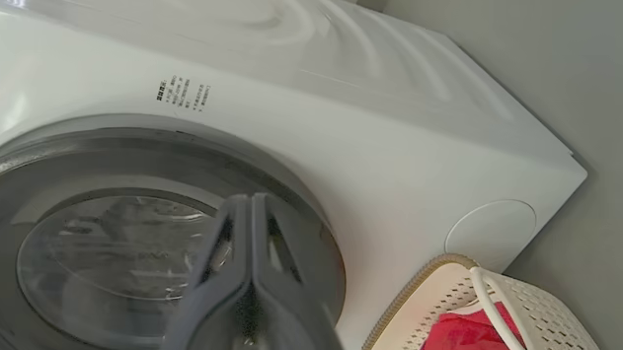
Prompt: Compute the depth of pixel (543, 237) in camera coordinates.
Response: The camera is 66.0 cm from pixel (543, 237).

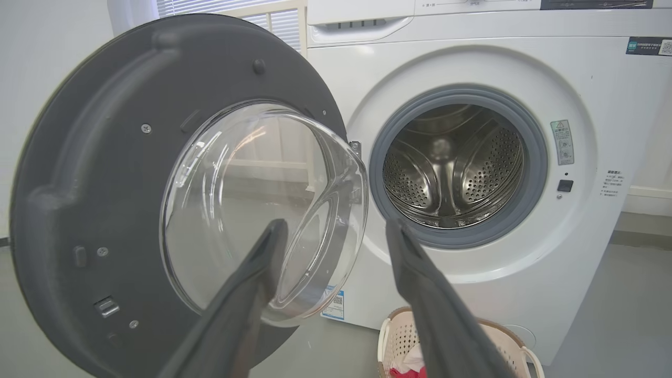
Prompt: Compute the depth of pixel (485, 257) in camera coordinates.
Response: The camera is 57.0 cm from pixel (485, 257).

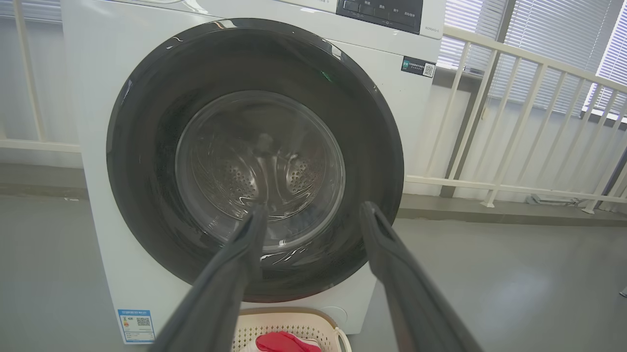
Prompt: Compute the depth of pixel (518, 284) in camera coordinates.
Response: The camera is 103.3 cm from pixel (518, 284).

